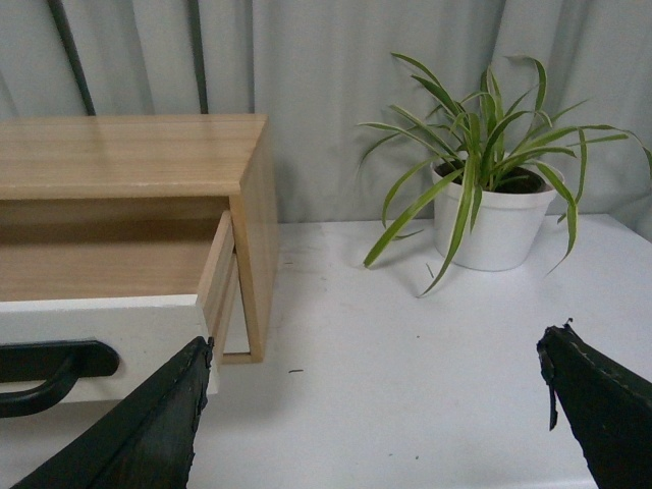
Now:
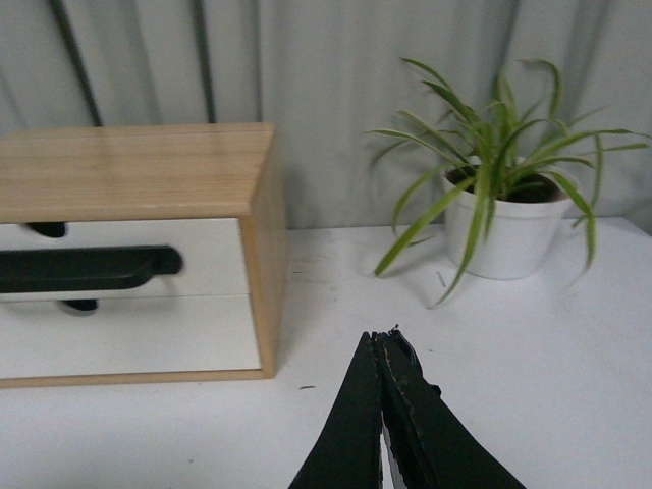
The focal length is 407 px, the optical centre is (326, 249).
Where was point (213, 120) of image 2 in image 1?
[206, 112]
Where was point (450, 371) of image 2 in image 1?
[437, 356]
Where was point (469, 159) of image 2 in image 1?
[457, 153]
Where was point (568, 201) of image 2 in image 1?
[553, 192]
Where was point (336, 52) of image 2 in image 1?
[328, 46]
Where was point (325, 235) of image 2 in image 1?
[316, 229]
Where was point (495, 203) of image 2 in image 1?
[481, 193]
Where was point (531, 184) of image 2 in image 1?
[517, 178]
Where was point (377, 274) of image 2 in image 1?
[366, 265]
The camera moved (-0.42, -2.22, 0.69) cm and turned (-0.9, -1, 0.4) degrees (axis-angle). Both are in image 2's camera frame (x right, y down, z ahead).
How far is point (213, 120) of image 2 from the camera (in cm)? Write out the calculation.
In image 1: (206, 112)
Lens distortion: small
Without the rotation = (206, 112) rotated by (0.9, 1, -0.4) degrees = (212, 106)
Shift in y = 106 - 120 = -14 px
Pixels from centre = 106 - 249 = -143 px
Depth = (focal length · move down - pixels from centre · move ahead) / shift = (407 · (-2.22) - (-143) · 0.69) / (-14) = (-903.54 - (-98.67)) / (-14) = -804.87 / (-14) = 57.5 cm
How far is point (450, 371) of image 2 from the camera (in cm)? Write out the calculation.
In image 1: (437, 356)
Lens distortion: small
Without the rotation = (437, 356) rotated by (0.9, 1, -0.4) degrees = (445, 349)
Shift in y = 349 - 371 = -22 px
Pixels from centre = 349 - 249 = 100 px
Depth = (focal length · move down - pixels from centre · move ahead) / shift = (407 · (-2.22) - 100 · 0.69) / (-22) = (-903.54 - 69) / (-22) = -972.54 / (-22) = 44.2 cm
